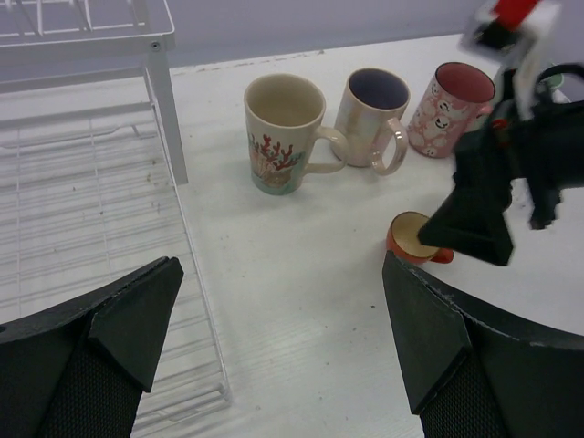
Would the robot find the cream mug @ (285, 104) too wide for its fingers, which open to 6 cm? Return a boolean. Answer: true
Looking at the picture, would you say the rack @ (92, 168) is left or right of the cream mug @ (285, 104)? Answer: left
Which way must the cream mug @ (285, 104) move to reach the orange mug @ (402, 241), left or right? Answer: right
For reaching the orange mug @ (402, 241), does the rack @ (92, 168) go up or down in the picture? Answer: down
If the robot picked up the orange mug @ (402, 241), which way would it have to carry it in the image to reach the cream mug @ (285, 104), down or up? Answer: up
